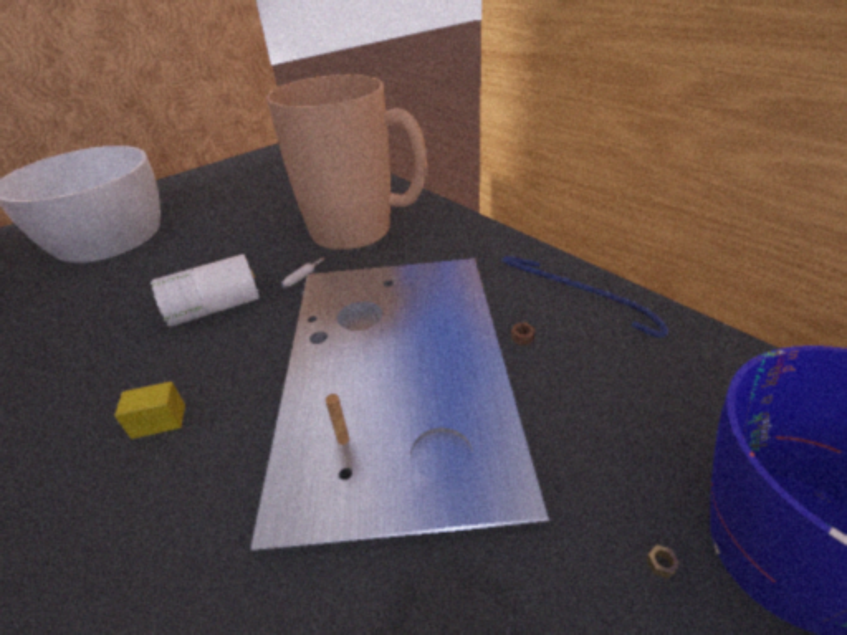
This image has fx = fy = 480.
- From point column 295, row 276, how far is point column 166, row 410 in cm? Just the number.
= 13.9
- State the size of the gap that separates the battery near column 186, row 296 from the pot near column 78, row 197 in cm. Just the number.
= 10.5
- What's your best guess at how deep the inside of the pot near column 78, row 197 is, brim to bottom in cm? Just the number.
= 6.0
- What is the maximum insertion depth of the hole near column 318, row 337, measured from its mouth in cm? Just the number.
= 0.6
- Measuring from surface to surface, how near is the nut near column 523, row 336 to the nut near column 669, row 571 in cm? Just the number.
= 13.0
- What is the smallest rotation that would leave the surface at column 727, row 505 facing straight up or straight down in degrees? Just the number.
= 78
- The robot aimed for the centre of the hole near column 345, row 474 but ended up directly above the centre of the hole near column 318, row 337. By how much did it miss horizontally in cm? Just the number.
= 10.1
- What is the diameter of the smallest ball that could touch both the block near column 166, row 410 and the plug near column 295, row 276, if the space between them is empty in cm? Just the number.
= 11.4
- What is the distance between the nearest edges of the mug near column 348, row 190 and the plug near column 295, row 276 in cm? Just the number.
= 2.0
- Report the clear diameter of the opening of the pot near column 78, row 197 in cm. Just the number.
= 10.9
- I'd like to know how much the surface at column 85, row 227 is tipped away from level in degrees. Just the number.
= 81
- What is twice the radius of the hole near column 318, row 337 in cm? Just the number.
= 1.2
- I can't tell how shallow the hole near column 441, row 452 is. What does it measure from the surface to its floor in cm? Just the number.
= 0.3
